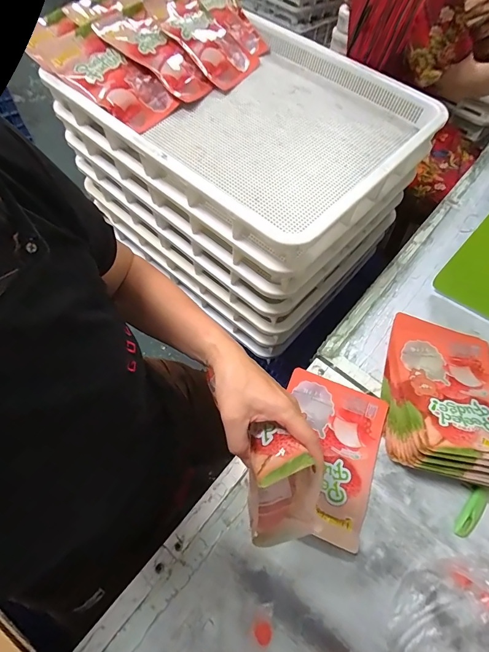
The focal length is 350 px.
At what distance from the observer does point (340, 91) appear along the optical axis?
0.73 metres

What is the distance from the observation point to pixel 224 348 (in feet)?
1.27

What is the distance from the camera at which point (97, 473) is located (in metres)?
0.57

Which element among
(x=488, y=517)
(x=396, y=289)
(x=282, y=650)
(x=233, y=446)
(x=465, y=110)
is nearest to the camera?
(x=233, y=446)

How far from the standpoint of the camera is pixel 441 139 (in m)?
1.01

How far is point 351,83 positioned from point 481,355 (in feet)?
1.96

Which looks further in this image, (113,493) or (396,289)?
(396,289)

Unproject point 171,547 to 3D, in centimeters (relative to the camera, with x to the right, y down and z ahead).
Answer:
(-9.3, 28.3, 45.1)

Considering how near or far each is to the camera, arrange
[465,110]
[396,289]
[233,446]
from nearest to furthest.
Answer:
[233,446]
[396,289]
[465,110]

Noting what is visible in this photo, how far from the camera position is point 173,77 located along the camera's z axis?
0.66 meters

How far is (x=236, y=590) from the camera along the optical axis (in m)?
0.43

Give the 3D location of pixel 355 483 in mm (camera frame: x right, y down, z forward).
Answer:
(160, 227, 507)

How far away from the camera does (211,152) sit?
0.62 metres

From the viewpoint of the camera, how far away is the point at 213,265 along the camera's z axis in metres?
0.68

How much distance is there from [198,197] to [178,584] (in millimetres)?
554

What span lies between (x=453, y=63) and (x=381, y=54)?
0.16m

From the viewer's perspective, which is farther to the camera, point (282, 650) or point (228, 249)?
point (228, 249)

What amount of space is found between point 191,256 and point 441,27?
701 mm

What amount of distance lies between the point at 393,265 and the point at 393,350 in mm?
216

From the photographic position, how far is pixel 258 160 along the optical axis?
0.63 meters

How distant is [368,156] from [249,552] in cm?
66.4

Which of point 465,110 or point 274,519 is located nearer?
point 274,519

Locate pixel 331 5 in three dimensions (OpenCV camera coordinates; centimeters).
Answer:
(40.8, -150.5, 165.6)
